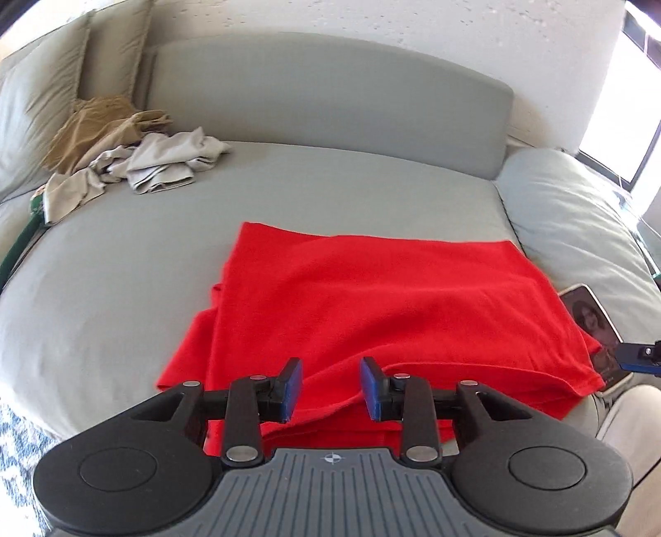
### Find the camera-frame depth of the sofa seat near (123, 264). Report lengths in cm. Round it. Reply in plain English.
The distance between the lens and the sofa seat near (123, 264) is 30 cm.

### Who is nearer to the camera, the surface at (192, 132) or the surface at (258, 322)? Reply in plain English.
Weighing the surface at (192, 132) against the surface at (258, 322) for camera distance, the nearer is the surface at (258, 322).

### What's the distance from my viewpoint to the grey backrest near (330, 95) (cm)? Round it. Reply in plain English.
Relative to the camera, the grey backrest near (330, 95) sits at a depth of 55 cm.

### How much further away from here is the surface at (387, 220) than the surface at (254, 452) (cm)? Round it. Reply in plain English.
The front-to-back separation from the surface at (254, 452) back to the surface at (387, 220) is 37 cm.

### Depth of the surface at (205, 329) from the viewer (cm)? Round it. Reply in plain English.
The surface at (205, 329) sits 23 cm from the camera.

